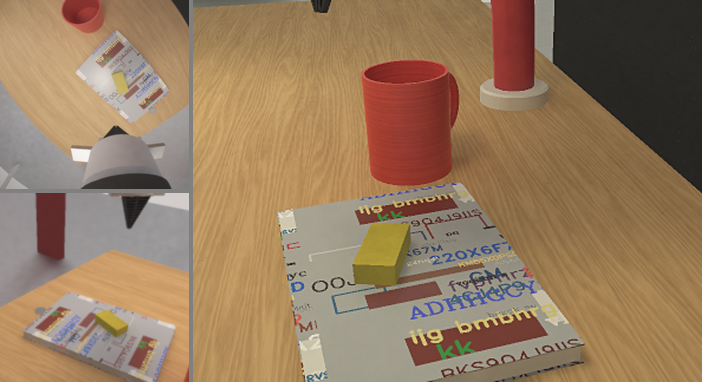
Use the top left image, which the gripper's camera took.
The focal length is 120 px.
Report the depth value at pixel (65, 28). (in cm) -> 30.4 centimetres
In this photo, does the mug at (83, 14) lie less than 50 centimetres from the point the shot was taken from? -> Yes
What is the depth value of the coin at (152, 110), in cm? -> 35.6 centimetres
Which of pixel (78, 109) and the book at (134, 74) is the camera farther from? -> Pixel (78, 109)
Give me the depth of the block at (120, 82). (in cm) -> 30.9 centimetres
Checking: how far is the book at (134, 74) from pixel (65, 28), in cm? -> 24.9 centimetres
